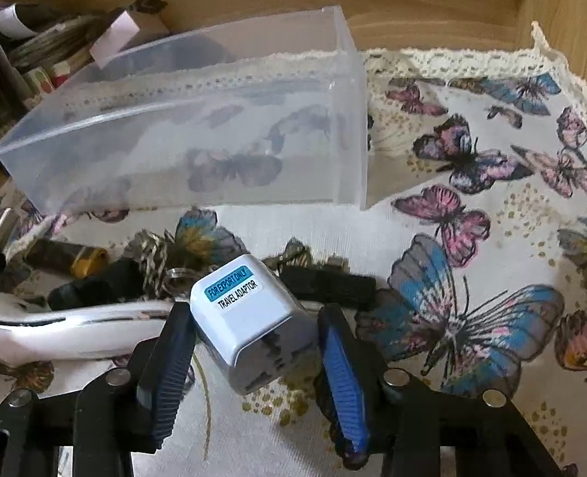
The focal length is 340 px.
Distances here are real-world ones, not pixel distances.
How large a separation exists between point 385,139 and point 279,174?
0.299ft

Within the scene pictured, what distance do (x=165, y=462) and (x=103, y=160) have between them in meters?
0.165

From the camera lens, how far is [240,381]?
0.327 feet

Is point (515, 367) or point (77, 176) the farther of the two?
point (77, 176)

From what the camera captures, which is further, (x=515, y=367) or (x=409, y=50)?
(x=409, y=50)

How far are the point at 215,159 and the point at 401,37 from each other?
0.304 m

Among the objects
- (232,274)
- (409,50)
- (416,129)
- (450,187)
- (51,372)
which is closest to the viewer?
(232,274)

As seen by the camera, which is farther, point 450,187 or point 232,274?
point 450,187

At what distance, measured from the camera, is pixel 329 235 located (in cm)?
17.4

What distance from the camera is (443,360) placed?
0.121 metres

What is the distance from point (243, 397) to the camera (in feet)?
0.405

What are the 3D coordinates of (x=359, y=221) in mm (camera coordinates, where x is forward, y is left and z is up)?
(177, -35, 9)

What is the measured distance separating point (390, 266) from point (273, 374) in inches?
3.08

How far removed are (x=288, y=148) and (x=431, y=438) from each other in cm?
13.8

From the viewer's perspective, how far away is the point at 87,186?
0.632ft

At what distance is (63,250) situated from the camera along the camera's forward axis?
18.2cm

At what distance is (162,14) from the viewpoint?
332 millimetres

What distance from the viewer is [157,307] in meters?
0.128

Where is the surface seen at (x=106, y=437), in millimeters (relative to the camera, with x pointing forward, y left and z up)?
(51, 35, -40)

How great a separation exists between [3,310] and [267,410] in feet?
0.458

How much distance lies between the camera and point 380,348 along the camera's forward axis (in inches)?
5.12

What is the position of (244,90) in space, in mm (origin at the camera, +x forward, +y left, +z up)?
(137, 20, 64)

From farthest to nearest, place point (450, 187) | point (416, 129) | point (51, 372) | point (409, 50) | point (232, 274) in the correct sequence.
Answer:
point (409, 50) > point (416, 129) > point (450, 187) > point (51, 372) > point (232, 274)
